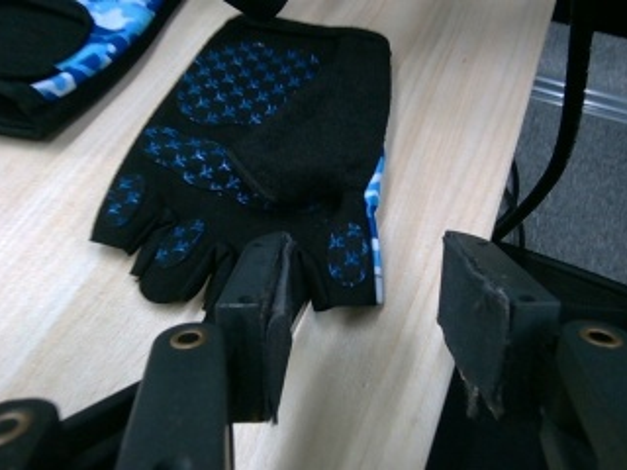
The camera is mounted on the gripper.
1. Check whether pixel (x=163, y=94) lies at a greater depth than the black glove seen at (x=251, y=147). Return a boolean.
True
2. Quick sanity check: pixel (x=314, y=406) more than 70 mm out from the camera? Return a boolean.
True
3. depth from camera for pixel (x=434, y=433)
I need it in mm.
109 mm
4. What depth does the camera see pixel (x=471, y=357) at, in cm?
8 cm
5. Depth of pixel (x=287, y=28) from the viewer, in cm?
17 cm
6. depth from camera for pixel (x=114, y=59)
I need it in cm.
17 cm
